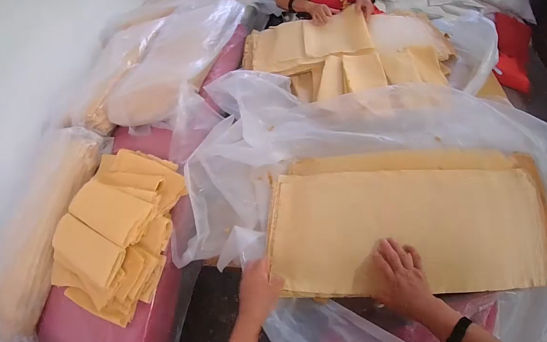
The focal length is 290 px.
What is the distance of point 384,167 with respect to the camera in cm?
66.3

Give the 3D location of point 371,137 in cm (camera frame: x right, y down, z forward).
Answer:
(24.5, -8.8, 70.5)

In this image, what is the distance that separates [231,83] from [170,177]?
0.916ft

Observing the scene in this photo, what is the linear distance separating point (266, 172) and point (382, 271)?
38.4cm

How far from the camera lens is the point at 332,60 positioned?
2.971 feet

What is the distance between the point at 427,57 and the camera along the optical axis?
2.853 ft

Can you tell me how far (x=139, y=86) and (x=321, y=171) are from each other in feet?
2.293

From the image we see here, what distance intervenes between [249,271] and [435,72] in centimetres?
84.9

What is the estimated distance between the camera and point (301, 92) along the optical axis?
96.7 cm

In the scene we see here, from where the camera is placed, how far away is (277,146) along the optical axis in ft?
2.521

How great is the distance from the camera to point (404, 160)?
656 mm

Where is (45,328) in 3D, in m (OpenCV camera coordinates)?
(-0.679, 0.449, 0.580)

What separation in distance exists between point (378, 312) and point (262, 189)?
407mm

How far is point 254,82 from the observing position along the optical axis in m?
0.770

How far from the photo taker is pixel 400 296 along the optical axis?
488 mm

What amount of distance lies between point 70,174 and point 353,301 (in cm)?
90.6

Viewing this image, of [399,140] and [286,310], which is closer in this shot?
[286,310]

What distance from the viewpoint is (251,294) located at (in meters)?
0.498

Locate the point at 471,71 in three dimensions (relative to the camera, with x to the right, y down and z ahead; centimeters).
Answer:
(73.7, -39.6, 86.1)
